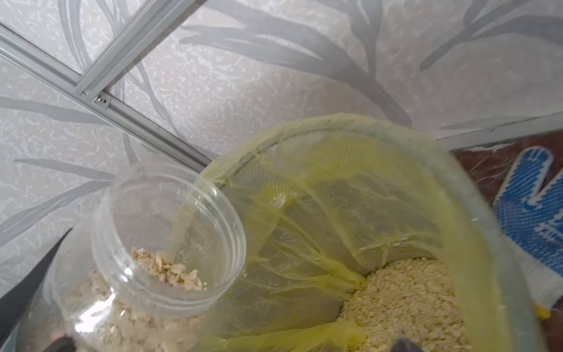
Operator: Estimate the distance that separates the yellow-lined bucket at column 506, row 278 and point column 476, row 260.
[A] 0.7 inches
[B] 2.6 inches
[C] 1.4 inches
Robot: A
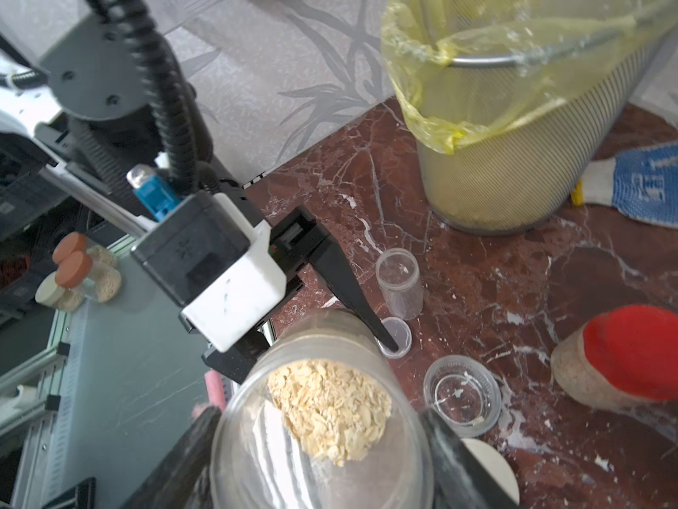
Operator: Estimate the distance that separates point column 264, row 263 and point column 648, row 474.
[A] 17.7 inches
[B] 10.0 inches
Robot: A
